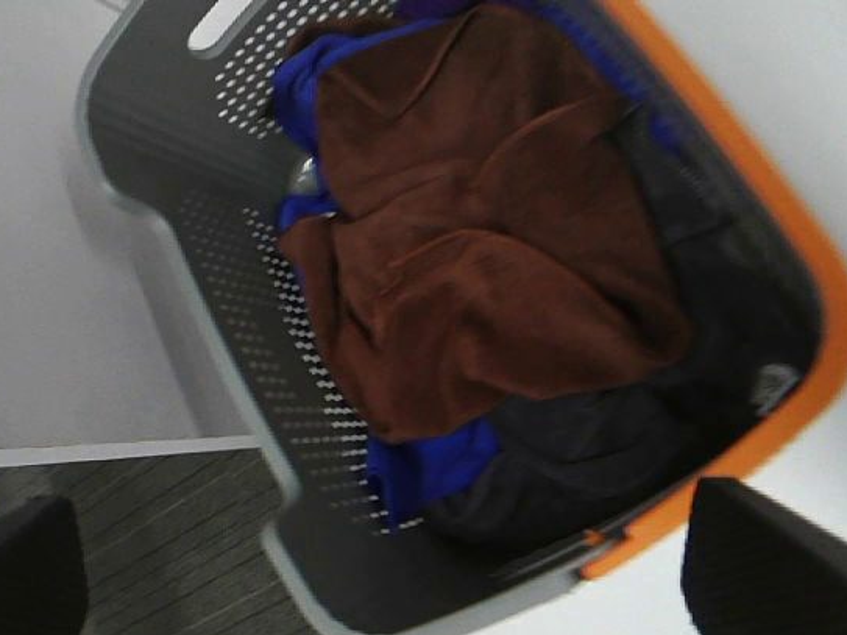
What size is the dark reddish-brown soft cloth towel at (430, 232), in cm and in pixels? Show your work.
Real size ≈ 20.2 cm
Edges: (302, 272), (630, 172)
Size in the image = √((630 - 302)² + (272 - 172)²) = 343 px
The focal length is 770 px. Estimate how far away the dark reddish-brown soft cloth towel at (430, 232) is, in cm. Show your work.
Depth = focal length · real size / size in the image = 770 · 20.2 / 343 = 45.3 cm
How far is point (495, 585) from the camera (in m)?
0.349
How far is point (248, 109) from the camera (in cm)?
53.0
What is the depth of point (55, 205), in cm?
48.6
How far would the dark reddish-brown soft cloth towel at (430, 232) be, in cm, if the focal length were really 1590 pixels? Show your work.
Depth = focal length · real size / size in the image = 1590 · 20.2 / 343 = 93.6 cm
